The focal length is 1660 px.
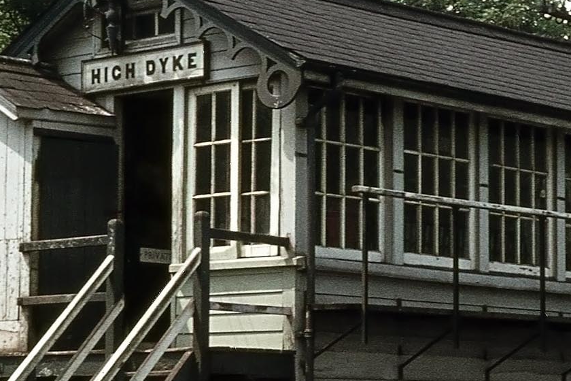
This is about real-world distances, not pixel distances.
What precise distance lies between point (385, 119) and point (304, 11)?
184 centimetres

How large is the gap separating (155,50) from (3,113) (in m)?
1.51

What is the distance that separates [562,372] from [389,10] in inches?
181

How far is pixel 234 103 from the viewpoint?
14994mm

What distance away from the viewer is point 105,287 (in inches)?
571

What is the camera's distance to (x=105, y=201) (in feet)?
52.2

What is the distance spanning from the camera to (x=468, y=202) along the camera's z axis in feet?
50.2

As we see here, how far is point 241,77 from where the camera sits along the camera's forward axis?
14949 millimetres

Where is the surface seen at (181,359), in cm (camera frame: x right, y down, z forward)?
(-85, 137, 1353)

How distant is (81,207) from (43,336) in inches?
58.4

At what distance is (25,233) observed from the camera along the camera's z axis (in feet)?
49.9

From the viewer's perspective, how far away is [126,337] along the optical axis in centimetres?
1427

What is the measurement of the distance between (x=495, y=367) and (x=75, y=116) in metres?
4.74

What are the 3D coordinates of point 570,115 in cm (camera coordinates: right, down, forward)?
(292, -77, 1694)

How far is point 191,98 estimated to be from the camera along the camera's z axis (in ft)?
50.5

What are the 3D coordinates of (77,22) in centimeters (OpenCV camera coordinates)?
(-204, -165, 1653)

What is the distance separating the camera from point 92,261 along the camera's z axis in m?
15.6

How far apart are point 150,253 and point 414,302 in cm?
251
